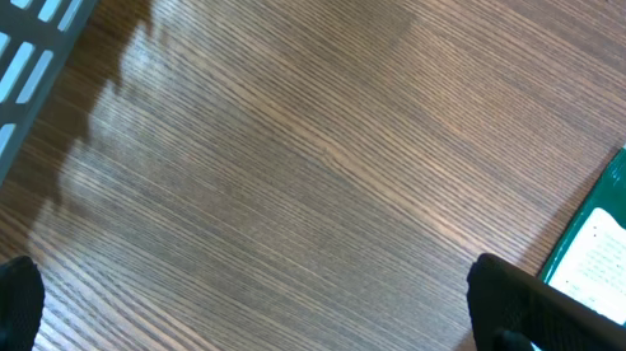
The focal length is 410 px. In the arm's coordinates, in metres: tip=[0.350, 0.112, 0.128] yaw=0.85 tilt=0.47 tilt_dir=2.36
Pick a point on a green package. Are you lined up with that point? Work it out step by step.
Green package: pixel (603, 267)
Going straight down, the gripper lands at: (248, 195)
Offset right in the image ~ 0.205 m
Offset up in the image ~ -0.039 m
Image right, in the arm's axes = (cos(yaw), sin(yaw)) = (cos(0.85), sin(0.85)) = (0.660, 0.751)
Image up, in the arm's axes = (-sin(yaw), cos(yaw)) = (-0.751, 0.660)
Move = offset right * image right + offset up * image up = 0.205 * (0.660, 0.751) + (-0.039) * (-0.751, 0.660) = (0.165, 0.128) m
New position = tip + move = (0.350, 0.112) + (0.165, 0.128) = (0.515, 0.240) m
Length of the move = sqrt(0.165**2 + 0.128**2) = 0.209 m
Lined up (within 0.02 m)? 0.209 >= 0.02, so no
